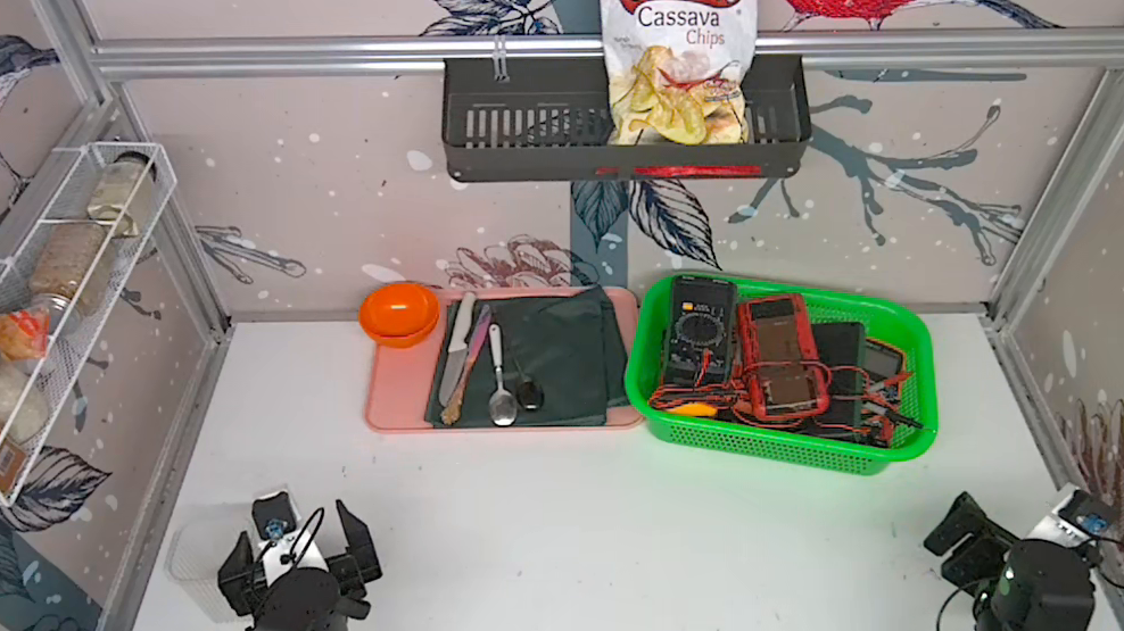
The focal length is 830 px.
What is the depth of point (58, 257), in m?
0.79
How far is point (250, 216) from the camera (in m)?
1.17
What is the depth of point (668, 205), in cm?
117.2
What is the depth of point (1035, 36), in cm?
96.3
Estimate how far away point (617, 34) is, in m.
0.87
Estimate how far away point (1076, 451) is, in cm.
111.9
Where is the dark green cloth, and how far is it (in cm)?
(567, 342), 118.3 cm
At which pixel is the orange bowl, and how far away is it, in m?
(394, 315), 1.179 m
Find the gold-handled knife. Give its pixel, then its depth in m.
(457, 359), 1.173 m
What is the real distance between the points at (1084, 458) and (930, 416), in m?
0.28
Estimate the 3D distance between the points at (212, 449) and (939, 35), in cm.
103.4
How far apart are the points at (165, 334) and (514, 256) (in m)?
0.50
